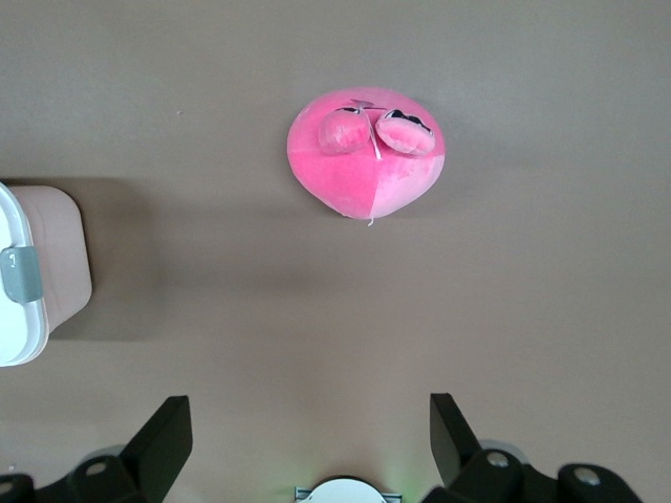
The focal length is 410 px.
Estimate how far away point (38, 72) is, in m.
0.555
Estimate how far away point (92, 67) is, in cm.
54.9
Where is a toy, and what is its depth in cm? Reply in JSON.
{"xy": [366, 153], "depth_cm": 40.5}
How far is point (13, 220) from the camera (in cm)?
45.9
